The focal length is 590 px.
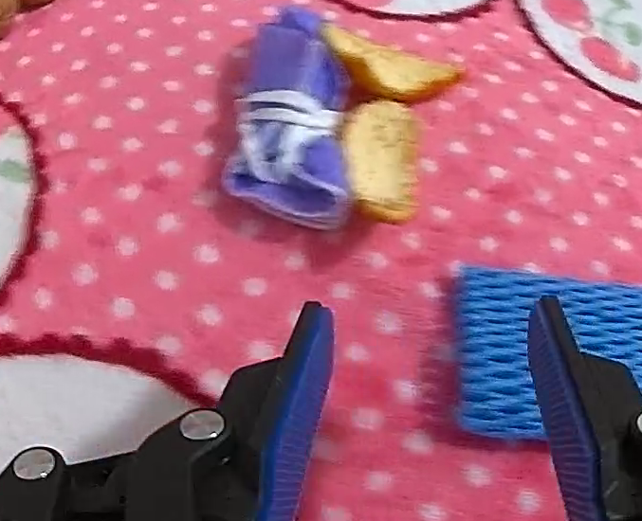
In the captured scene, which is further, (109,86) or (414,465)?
(109,86)

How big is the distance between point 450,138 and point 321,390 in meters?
0.14

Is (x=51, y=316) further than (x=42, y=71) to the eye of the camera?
No

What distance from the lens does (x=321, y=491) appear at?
156 mm

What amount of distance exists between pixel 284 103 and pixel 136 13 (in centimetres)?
10.9

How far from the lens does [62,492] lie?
7.5 cm

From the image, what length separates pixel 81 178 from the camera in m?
0.20

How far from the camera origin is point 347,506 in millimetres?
154

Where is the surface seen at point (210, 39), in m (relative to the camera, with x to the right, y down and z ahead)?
(-0.051, -0.095, 0.241)

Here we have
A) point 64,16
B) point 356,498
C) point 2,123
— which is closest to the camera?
point 356,498

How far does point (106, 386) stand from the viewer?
0.541 ft

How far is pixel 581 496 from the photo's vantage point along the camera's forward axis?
74mm

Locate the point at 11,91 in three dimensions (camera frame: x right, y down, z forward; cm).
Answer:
(-13.5, -6.5, 21.7)

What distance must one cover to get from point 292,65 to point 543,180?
10.8cm

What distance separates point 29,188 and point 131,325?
0.07m

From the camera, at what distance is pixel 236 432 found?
0.09m

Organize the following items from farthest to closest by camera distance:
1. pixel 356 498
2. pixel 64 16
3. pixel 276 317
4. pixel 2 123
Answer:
pixel 64 16
pixel 2 123
pixel 276 317
pixel 356 498

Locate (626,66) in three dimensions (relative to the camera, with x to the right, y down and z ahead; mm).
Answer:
(157, -98, 260)

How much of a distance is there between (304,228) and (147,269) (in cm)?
5.5

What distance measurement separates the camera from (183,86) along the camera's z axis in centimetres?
22.6

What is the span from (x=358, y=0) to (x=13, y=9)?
0.17 metres

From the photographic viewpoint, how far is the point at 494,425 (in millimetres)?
157
